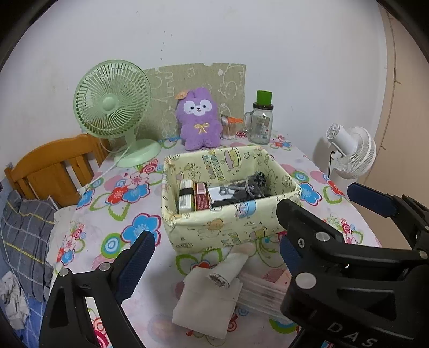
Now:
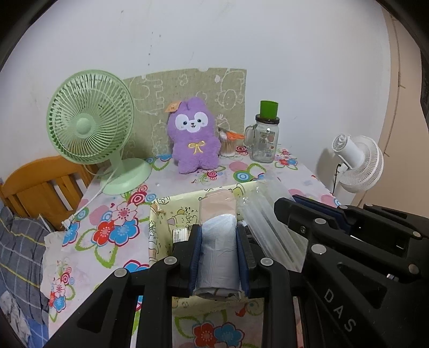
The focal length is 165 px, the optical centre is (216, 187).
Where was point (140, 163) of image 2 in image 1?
[152, 142]
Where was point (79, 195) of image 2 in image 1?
[91, 174]
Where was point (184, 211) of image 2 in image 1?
[190, 167]
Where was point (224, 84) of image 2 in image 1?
[226, 77]
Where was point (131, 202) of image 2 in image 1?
[143, 171]
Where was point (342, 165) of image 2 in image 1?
[336, 152]
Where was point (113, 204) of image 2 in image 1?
[126, 174]
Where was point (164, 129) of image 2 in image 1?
[173, 114]
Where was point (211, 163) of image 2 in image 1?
[214, 142]
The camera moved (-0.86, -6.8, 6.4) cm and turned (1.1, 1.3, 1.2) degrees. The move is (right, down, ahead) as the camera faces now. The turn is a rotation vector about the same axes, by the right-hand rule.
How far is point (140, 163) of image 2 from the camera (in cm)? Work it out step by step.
In image 1: (152, 142)
Lens distortion: too large to triangulate
Depth ≈ 46.8 cm
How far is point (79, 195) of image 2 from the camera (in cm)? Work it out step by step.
In image 1: (91, 174)
Lens distortion: too large to triangulate
Depth ≈ 52.2 cm
